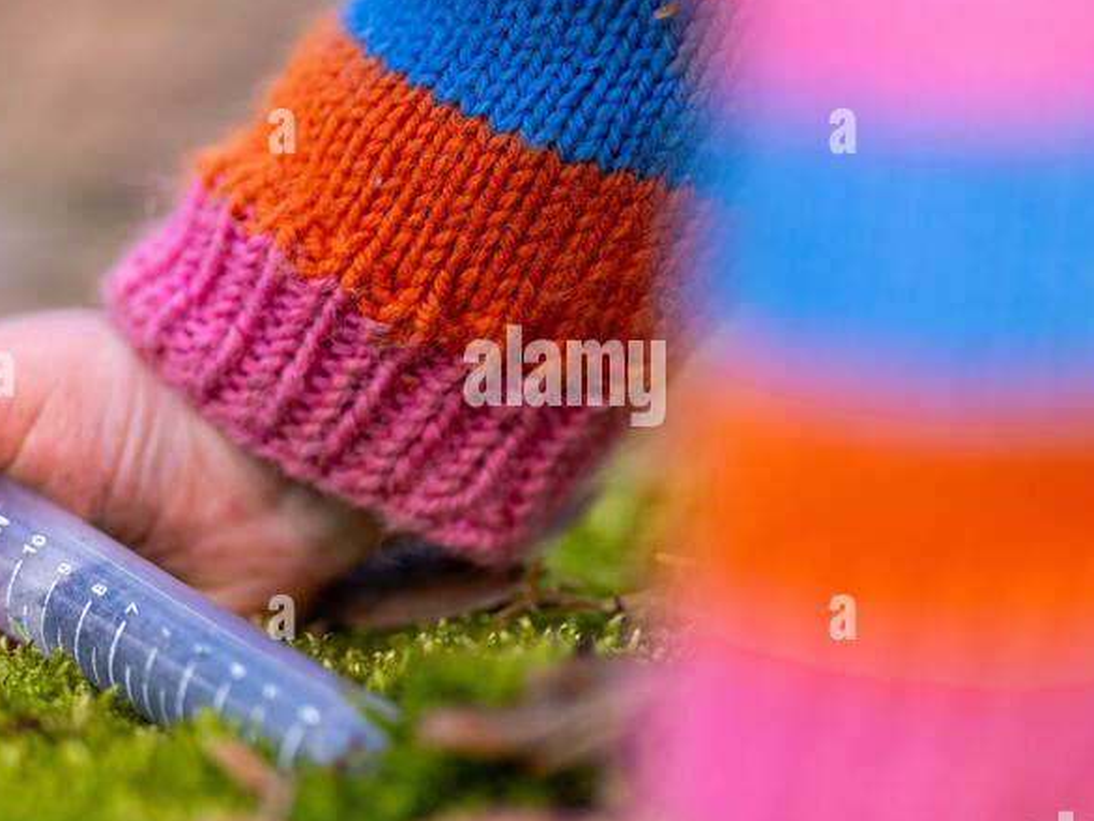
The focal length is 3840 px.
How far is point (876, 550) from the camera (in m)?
0.47
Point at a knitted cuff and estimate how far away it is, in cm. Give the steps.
Location: (345, 389)
Endpoints: (120, 264), (558, 507)
Size in pixels = sqrt((558 - 120)**2 + (507 - 264)**2) = 501 px
True size ~ 10.0 cm
Depth = focal length * true size / size in pixels = 3840 * 10.0 / 501 = 76.6 cm
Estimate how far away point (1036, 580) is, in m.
0.47
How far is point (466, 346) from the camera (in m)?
0.75
